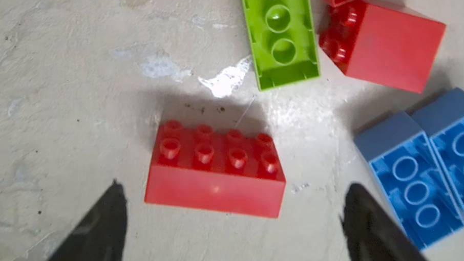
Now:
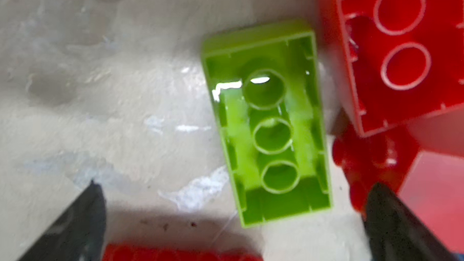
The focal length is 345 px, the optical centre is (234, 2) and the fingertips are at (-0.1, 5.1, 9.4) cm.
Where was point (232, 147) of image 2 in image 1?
[252, 29]
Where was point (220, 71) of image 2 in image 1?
out of view
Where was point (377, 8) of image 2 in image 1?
out of view
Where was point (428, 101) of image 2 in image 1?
out of view
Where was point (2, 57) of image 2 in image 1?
out of view
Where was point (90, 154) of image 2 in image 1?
[154, 45]
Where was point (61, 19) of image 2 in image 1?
out of view
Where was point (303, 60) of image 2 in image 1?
out of view
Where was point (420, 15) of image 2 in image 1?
out of view
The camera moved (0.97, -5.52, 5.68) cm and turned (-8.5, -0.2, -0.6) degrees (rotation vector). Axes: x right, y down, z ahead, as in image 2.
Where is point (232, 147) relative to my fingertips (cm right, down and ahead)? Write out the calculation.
Same point in image 1: (252, 29)
Lens distortion: small
With the camera's turn undone = (252, 29) rotated by (8.5, 0.2, 0.6) degrees = (253, -22)
Parallax in y = -22 − 147 = -169 px
Pixels from centre = -22 − 2 = -24 px
Depth = (focal length × move down − pixels from centre × move ahead) / parallax = (345 × (-5.52) − (-24) × 5.68) / (-169) = (-1904.4 − (-136.32)) / (-169) = -1768.08 / (-169) = 10.5 cm
Right of the camera ≈ -0.1 cm
Down from the camera ≈ 4.1 cm
From the fingertips = (right, down, depth) − fingertips = (-0.1, 4.1, 10.5) − (-0.1, 5.1, 9.4) = (0.0, -1.0, 1.1) cm
If I closed now, would that point be between the fingertips? maybe
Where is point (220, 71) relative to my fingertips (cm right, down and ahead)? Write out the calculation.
Same point in image 1: out of view, so can't triangulate
Depth ≈ 10.1 cm
Right of the camera = (x − centre x) × depth / focal length = (220 − 234) × 10.1 / 345 = -0.4 cm
Down from the camera = (y − centre y) × depth / focal length = (71 − 2) × 10.1 / 345 = 2.0 cm
From the fingertips = (right, down, depth) − fingertips = (-0.4, 2.0, 10.1) − (-0.1, 5.1, 9.4) = (-0.3, -3.1, 0.7) cm
If I closed now, would that point be between the fingertips? no
